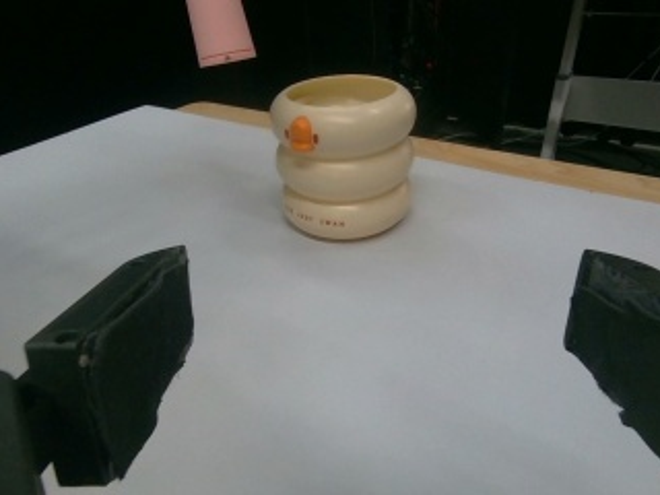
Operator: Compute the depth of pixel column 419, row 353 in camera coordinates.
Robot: about 23.9 cm
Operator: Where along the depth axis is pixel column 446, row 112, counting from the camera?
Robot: about 199.0 cm
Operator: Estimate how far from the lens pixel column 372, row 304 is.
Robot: about 27.4 cm
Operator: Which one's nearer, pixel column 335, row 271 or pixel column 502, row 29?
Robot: pixel column 335, row 271
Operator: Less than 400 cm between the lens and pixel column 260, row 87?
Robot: yes
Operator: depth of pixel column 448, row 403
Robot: about 21.3 cm
